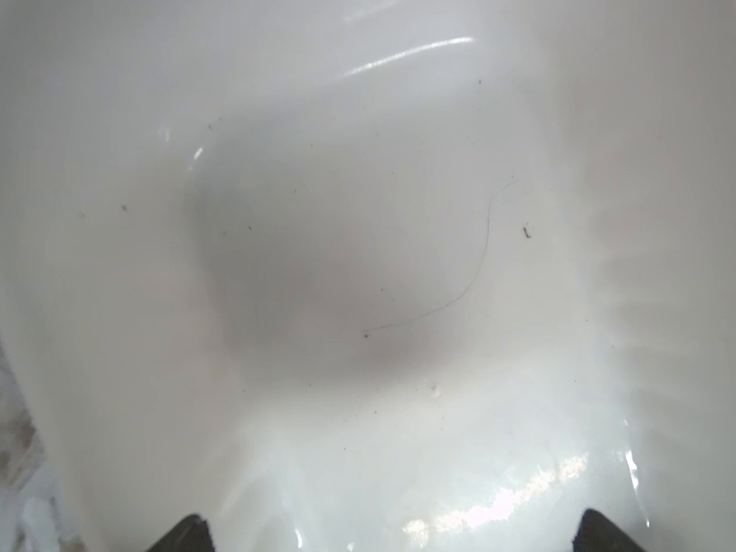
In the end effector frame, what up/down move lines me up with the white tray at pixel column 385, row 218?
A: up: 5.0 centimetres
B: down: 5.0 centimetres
A
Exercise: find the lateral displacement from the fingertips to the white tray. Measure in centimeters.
Left: 0.3 centimetres
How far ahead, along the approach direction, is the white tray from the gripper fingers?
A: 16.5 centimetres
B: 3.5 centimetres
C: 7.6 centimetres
C
